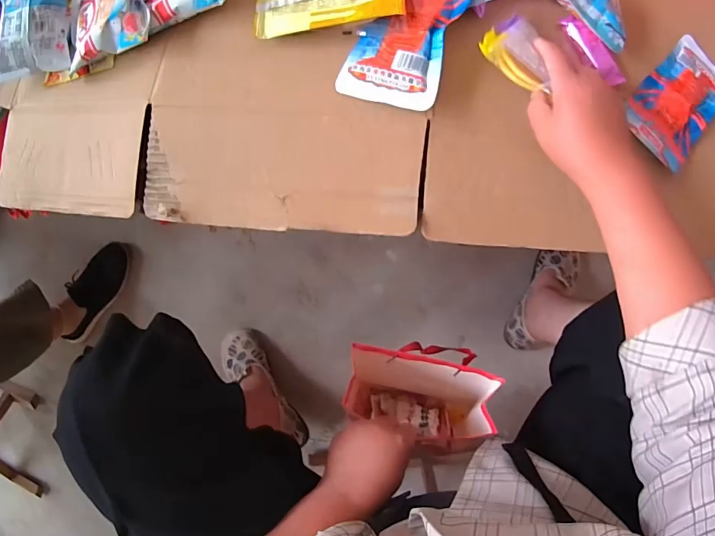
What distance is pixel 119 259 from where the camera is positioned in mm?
897

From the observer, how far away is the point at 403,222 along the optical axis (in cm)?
42.7

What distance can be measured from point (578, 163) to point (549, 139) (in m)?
0.036

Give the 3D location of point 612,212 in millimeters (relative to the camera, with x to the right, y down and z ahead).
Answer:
(201, -42, 331)

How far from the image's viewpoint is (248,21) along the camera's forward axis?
42.3 centimetres

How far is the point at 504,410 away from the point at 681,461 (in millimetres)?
624

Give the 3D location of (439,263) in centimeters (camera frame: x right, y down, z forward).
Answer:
(15.7, -0.8, 88.8)

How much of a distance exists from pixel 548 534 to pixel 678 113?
1.540 feet

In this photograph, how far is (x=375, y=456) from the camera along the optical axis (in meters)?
0.447

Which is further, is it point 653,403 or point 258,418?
point 258,418

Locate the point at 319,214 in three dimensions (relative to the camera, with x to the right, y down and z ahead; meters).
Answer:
(-0.035, -0.049, 0.427)

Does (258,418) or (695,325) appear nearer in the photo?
(695,325)

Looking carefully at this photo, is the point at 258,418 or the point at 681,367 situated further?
the point at 258,418

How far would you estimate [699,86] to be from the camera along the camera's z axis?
428 mm

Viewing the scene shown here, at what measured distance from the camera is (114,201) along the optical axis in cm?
43.3

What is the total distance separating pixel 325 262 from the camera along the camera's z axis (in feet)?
2.929

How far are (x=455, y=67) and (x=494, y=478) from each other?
408 mm

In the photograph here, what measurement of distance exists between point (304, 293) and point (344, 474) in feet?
1.605

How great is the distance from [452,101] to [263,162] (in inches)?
7.55

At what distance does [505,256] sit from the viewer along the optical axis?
0.887m

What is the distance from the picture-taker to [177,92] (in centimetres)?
42.6
